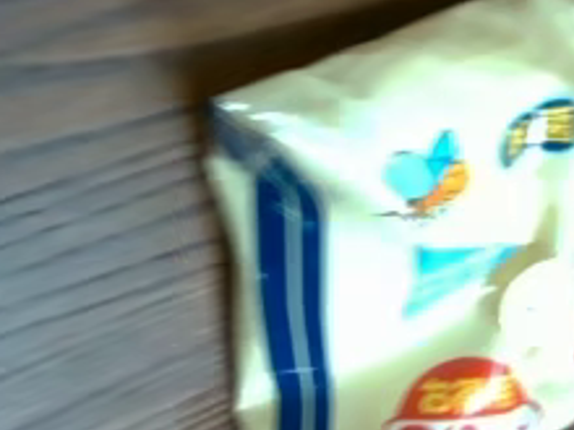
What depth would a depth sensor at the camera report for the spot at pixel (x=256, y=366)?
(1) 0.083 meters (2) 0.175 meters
(2) 0.175 meters
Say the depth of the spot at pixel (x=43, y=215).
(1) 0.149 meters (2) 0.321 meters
(1) 0.149 meters
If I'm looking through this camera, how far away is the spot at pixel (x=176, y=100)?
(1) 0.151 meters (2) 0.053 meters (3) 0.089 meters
(1) 0.151 meters
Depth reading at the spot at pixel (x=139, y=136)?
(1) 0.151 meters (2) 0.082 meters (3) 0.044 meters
(1) 0.151 meters
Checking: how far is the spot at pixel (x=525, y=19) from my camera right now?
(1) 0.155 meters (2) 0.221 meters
(1) 0.155 meters
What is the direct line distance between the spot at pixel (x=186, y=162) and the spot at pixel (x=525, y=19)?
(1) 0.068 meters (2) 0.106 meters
(1) 0.068 meters
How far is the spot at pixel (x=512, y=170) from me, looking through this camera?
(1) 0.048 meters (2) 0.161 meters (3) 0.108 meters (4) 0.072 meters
(2) 0.161 meters
